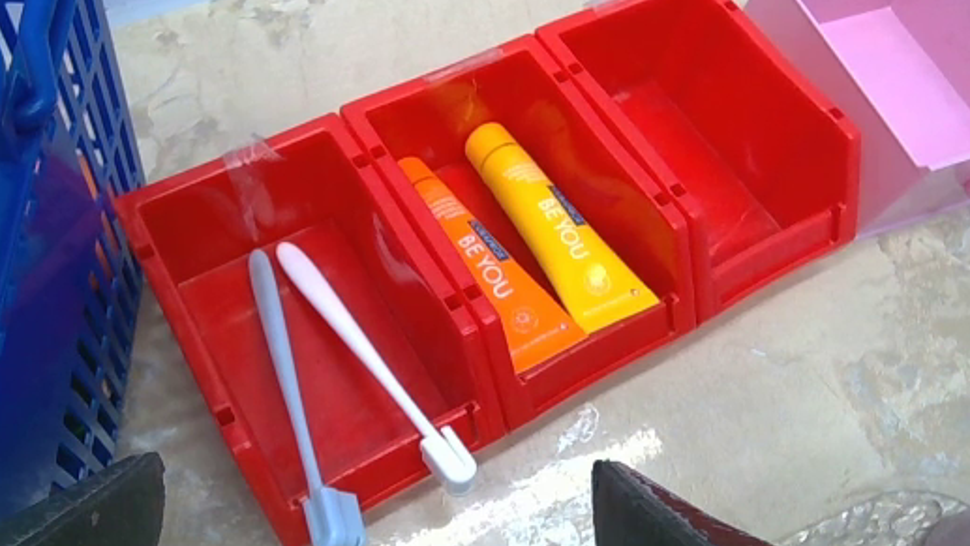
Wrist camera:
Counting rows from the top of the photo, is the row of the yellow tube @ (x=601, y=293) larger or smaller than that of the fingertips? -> smaller
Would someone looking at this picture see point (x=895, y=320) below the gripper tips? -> no
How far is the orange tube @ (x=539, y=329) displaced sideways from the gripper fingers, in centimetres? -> right by 7.1 cm
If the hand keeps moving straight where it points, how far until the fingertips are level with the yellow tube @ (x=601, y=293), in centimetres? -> 19.2 cm
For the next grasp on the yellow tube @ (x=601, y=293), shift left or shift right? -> right
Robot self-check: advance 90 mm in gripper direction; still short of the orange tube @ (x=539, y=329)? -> yes
